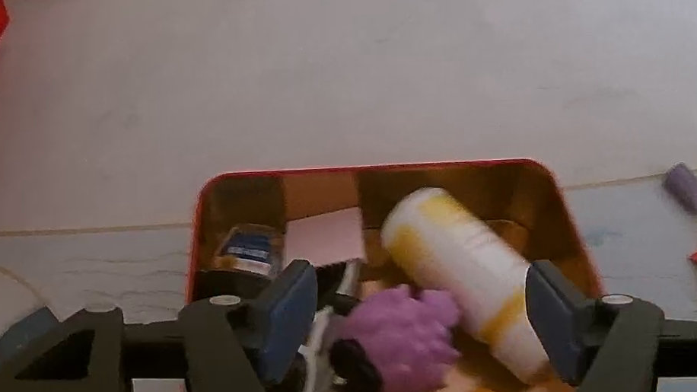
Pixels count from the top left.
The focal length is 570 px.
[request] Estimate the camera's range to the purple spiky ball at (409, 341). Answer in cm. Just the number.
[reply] 22.8
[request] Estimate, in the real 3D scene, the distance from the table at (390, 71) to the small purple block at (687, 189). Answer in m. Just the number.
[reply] 0.239
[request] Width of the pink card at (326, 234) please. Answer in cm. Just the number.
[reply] 4.3
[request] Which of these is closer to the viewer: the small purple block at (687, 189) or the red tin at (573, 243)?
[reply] red tin
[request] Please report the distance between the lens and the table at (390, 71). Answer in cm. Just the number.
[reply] 44.1
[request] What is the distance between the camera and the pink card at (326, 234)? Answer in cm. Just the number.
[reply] 29.1
